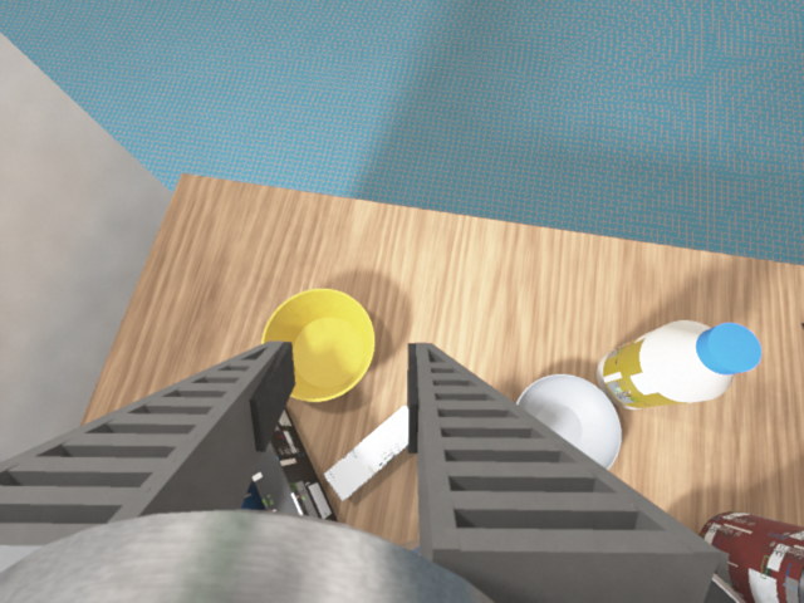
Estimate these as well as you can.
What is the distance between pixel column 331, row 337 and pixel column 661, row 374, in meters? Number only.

0.28

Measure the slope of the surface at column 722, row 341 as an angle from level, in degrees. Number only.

0

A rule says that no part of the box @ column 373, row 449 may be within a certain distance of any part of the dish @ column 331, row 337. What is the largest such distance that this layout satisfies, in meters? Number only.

0.04

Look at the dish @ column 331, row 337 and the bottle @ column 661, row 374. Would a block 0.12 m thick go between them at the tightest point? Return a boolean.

true

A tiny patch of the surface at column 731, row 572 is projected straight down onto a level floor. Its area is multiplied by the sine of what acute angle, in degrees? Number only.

0

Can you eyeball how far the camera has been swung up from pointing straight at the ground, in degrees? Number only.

18

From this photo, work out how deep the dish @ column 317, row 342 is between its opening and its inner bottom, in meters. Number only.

0.04

